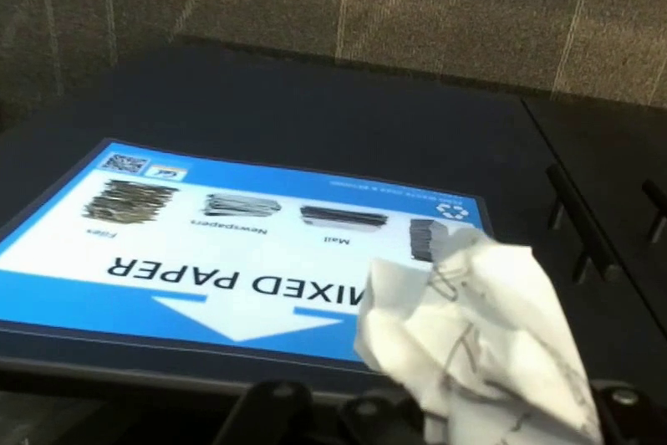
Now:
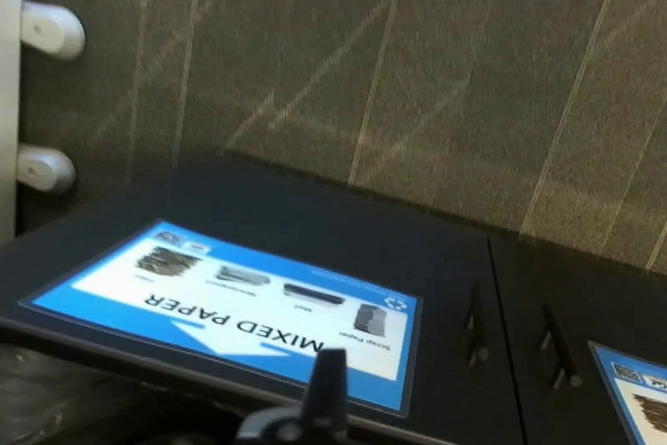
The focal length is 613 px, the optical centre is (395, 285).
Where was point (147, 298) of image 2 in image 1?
[110, 265]
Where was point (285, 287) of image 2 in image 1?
[303, 212]
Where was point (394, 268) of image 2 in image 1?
[432, 160]
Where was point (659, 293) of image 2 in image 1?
out of view
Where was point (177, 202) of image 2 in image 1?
[127, 111]
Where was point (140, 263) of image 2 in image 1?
[89, 210]
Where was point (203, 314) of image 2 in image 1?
[199, 276]
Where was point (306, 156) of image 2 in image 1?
[277, 29]
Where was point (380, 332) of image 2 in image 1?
[448, 258]
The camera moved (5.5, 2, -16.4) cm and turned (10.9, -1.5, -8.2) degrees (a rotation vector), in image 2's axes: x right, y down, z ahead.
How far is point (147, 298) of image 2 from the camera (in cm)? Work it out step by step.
In image 1: (110, 265)
Lens distortion: small
Corrected for the turn = (110, 265) rotated by (-10.9, 1.5, 8.2) degrees = (125, 342)
Parallax in y = 342 - 298 = 44 px
Pixels from centre = 342 - 285 = 57 px
Depth = (focal length * move down - pixels from centre * move ahead) / parallax = (613 * 2 - 57 * (-16.4)) / 44 = (1226 - (-934.8)) / 44 = 2160.8 / 44 = 49.1 cm
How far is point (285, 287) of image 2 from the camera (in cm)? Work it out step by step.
In image 1: (303, 212)
Lens distortion: small
Corrected for the turn = (303, 212) rotated by (-10.9, 1.5, 8.2) degrees = (323, 318)
Parallax in x = 323 - 285 = 38 px
Pixels from centre = 323 - 395 = -72 px
Depth = (focal length * move right - pixels from centre * move ahead) / parallax = (613 * 5.5 - (-72) * (-16.4)) / 38 = (3371.5 - 1180.8) / 38 = 2190.7 / 38 = 57.6 cm
